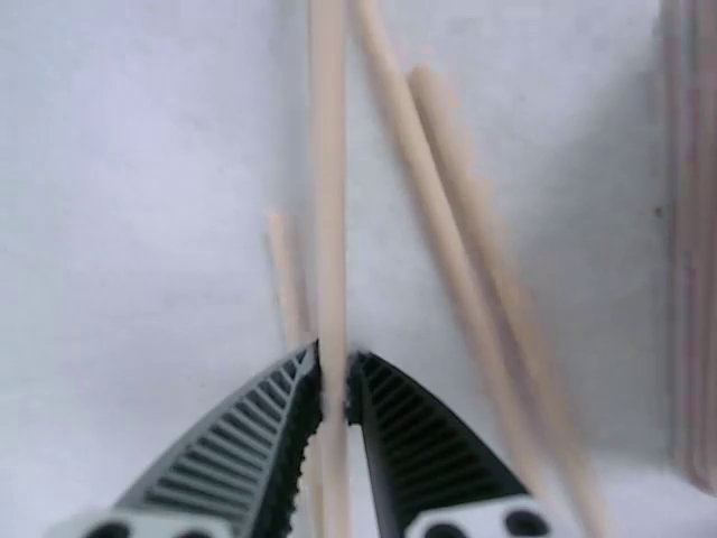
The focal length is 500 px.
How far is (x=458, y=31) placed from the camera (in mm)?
107

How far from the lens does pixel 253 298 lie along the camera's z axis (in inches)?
5.08

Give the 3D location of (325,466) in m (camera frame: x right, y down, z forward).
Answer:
(-0.009, 0.052, 0.135)

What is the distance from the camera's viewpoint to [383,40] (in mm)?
109

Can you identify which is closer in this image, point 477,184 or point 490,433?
point 477,184

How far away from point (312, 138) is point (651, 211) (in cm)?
8.1

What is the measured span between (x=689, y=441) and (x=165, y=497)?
0.13 metres

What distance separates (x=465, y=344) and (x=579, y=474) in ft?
0.17

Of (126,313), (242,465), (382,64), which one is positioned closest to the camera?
(242,465)

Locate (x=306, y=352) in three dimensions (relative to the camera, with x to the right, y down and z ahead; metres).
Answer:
(-0.013, 0.020, 0.123)

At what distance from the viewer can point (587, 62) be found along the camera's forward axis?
0.11 m

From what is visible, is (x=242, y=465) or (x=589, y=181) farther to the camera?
(x=589, y=181)

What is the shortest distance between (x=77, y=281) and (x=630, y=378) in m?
0.14

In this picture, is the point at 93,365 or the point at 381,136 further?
the point at 93,365

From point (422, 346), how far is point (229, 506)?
6.4cm

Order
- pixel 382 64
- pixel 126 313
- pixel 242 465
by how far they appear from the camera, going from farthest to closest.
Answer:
1. pixel 126 313
2. pixel 382 64
3. pixel 242 465

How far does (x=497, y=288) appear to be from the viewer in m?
0.12

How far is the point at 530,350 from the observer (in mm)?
128

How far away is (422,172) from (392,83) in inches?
0.81

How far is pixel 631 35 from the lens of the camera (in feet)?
0.35

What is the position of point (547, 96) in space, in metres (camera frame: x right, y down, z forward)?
(0.041, -0.038, 0.111)

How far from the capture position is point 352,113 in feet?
0.37

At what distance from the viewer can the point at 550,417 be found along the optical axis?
0.441 ft
